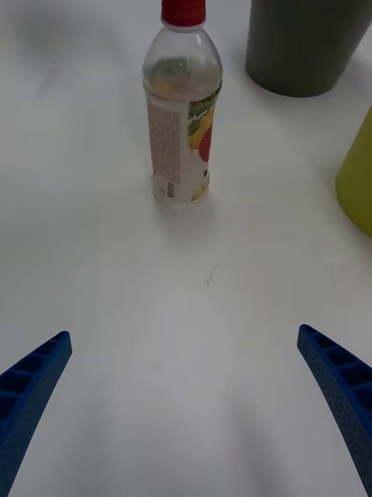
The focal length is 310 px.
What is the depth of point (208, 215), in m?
0.354
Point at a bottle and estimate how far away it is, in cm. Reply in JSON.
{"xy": [182, 74], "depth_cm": 22.7}
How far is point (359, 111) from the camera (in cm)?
46.0
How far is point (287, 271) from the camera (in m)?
0.323
